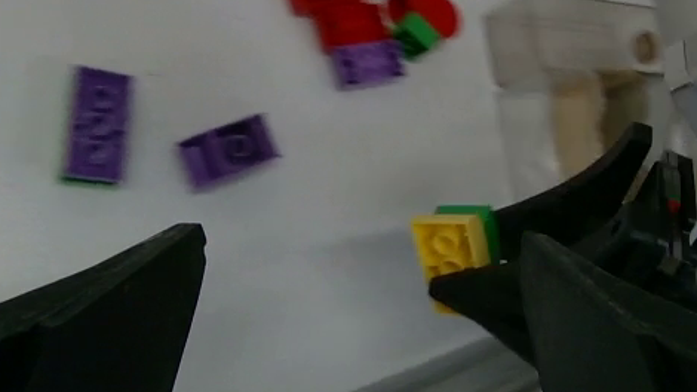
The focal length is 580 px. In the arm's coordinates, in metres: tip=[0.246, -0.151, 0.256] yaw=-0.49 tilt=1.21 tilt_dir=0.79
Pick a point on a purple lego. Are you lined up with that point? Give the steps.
Purple lego: pixel (103, 92)
Where the gripper would land if lowered straight down: (119, 277)
Offset right in the image ≈ -0.026 m
Offset up in the image ≈ 0.100 m
Image right, in the arm's axes = (cos(yaw), sin(yaw)) = (cos(-0.49), sin(-0.49)) = (0.882, -0.471)
Image up, in the arm's axes = (-sin(yaw), cos(yaw)) = (0.471, 0.882)
Move = offset right * image right + offset up * image up = -0.026 * (0.882, -0.471) + 0.100 * (0.471, 0.882) = (0.024, 0.100) m
Goal = tip + move = (0.246, -0.151) + (0.024, 0.100) = (0.270, -0.051) m
Length of the move = sqrt(0.024^2 + 0.100^2) = 0.103 m
Lined up (within 0.02 m)? 0.103 >= 0.02, so no
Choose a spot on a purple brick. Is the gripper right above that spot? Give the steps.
Purple brick: pixel (221, 155)
Where the gripper would land if lowered straight down: (119, 277)
Offset right in the image ≈ 0.041 m
Offset up in the image ≈ 0.073 m
Image right, in the arm's axes = (cos(yaw), sin(yaw)) = (cos(-0.49), sin(-0.49)) = (0.882, -0.471)
Image up, in the arm's axes = (-sin(yaw), cos(yaw)) = (0.471, 0.882)
Move = offset right * image right + offset up * image up = 0.041 * (0.882, -0.471) + 0.073 * (0.471, 0.882) = (0.071, 0.045) m
Goal = tip + move = (0.246, -0.151) + (0.071, 0.045) = (0.317, -0.106) m
Length of the move = sqrt(0.071^2 + 0.045^2) = 0.084 m
Lined up (within 0.02 m)? 0.084 >= 0.02, so no
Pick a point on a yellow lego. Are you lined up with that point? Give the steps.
Yellow lego: pixel (448, 241)
Where the gripper would land if lowered straight down: (119, 277)
Offset right in the image ≈ 0.122 m
Offset up in the image ≈ 0.018 m
Image right, in the arm's axes = (cos(yaw), sin(yaw)) = (cos(-0.49), sin(-0.49)) = (0.882, -0.471)
Image up, in the arm's axes = (-sin(yaw), cos(yaw)) = (0.471, 0.882)
Move = offset right * image right + offset up * image up = 0.122 * (0.882, -0.471) + 0.018 * (0.471, 0.882) = (0.116, -0.042) m
Goal = tip + move = (0.246, -0.151) + (0.116, -0.042) = (0.362, -0.193) m
Length of the move = sqrt(0.116^2 + (-0.042)^2) = 0.123 m
Lined up (within 0.02 m)? 0.123 >= 0.02, so no
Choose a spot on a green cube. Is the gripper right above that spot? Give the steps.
Green cube: pixel (418, 37)
Where the gripper would land if lowered straight down: (119, 277)
Offset right in the image ≈ 0.200 m
Offset up in the image ≈ 0.199 m
Image right, in the arm's axes = (cos(yaw), sin(yaw)) = (cos(-0.49), sin(-0.49)) = (0.882, -0.471)
Image up, in the arm's axes = (-sin(yaw), cos(yaw)) = (0.471, 0.882)
Move = offset right * image right + offset up * image up = 0.200 * (0.882, -0.471) + 0.199 * (0.471, 0.882) = (0.270, 0.081) m
Goal = tip + move = (0.246, -0.151) + (0.270, 0.081) = (0.516, -0.070) m
Length of the move = sqrt(0.270^2 + 0.081^2) = 0.282 m
Lined up (within 0.02 m)? 0.282 >= 0.02, so no
